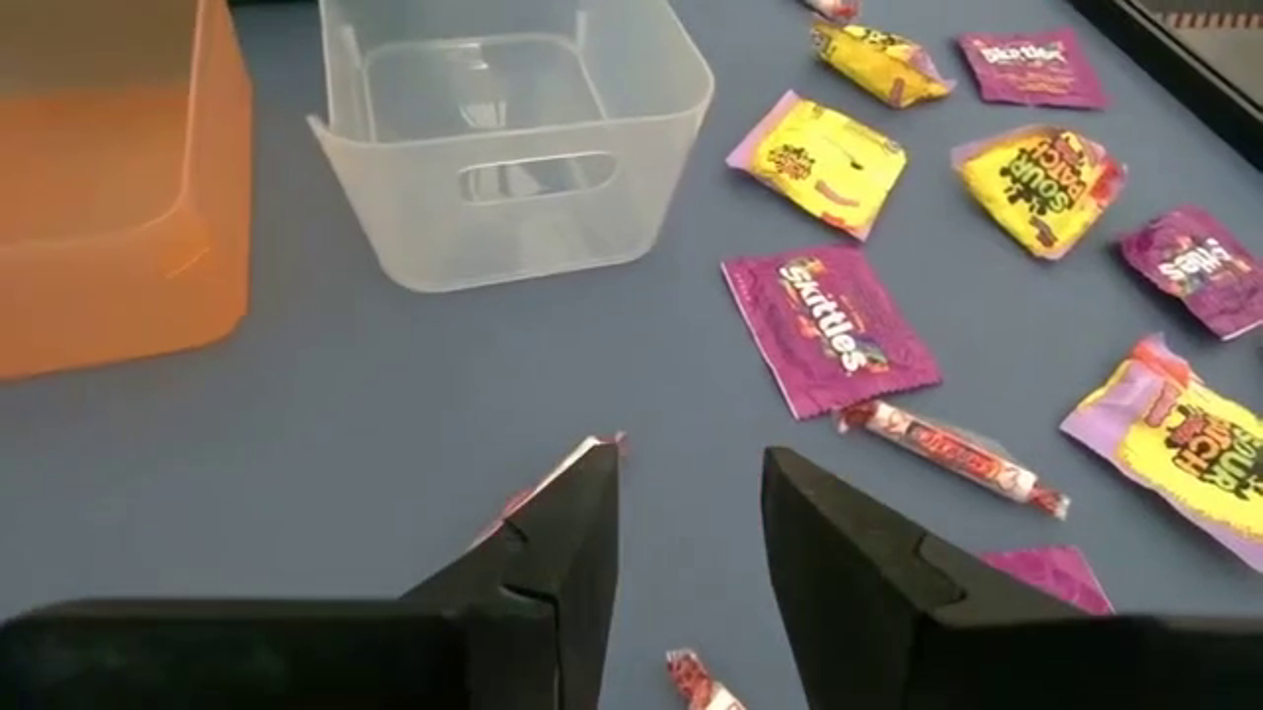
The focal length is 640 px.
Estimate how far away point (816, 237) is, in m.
0.310
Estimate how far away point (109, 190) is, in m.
0.278
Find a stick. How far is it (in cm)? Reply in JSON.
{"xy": [948, 452], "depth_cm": 24.1}
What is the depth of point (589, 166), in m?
0.237
